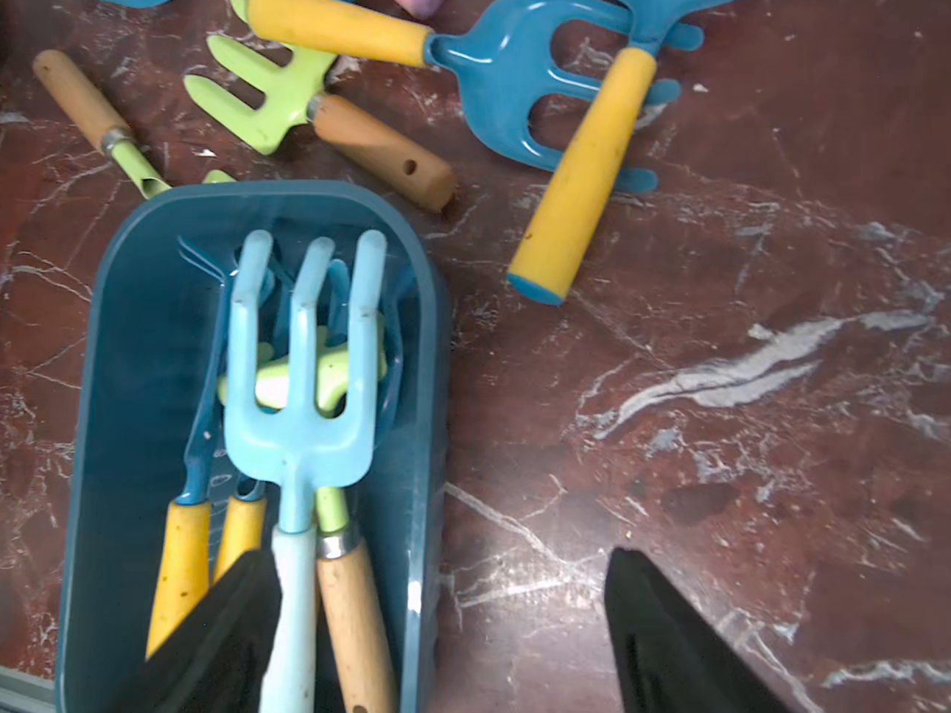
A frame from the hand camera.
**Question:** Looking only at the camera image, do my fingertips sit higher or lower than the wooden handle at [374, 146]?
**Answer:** lower

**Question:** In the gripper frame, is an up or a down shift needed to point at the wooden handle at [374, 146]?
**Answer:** up

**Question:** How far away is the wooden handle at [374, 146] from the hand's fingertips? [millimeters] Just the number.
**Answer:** 184

